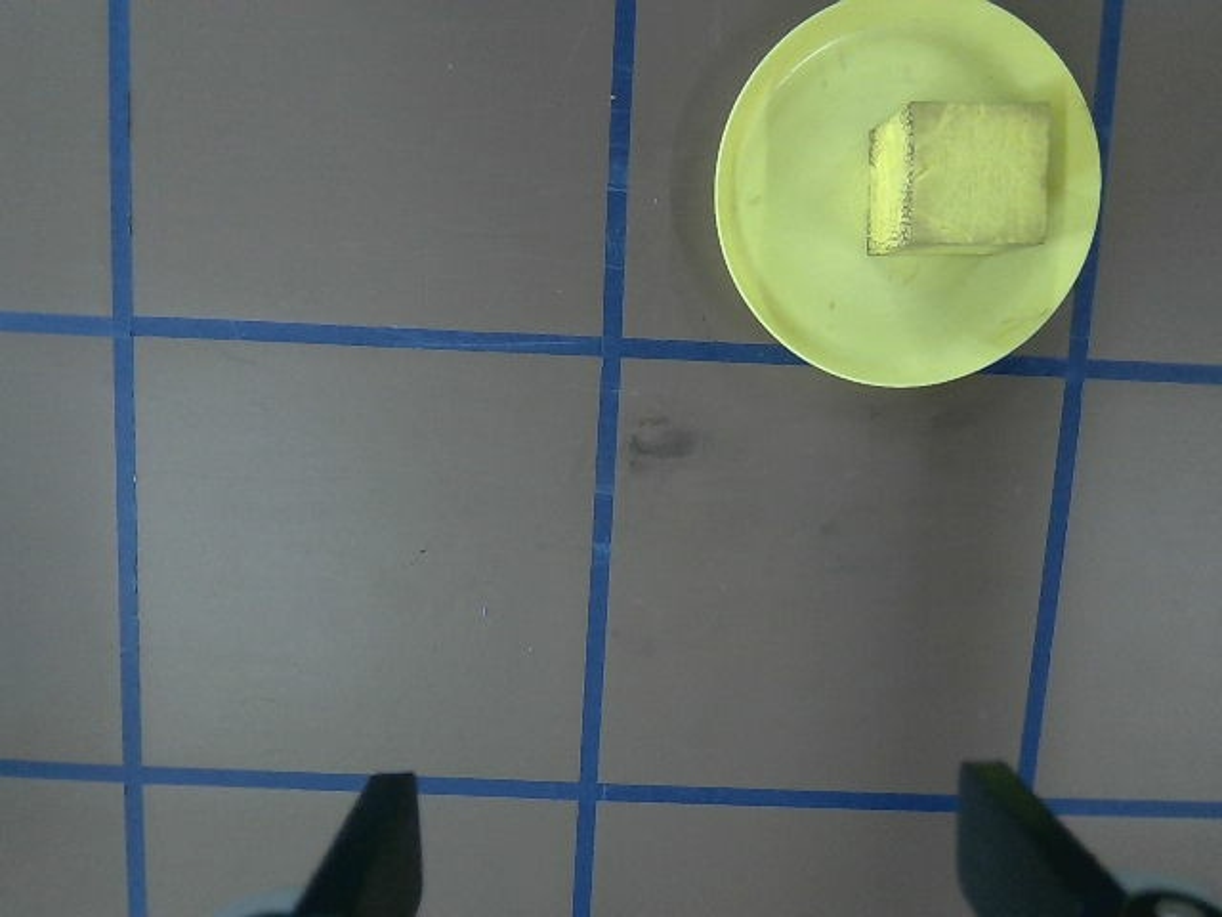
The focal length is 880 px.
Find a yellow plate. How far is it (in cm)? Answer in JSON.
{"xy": [898, 319], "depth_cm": 44.3}
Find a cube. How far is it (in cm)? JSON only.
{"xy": [957, 167], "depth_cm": 38.3}
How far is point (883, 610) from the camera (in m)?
0.468
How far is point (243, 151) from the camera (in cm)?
42.9
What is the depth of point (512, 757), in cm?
47.5
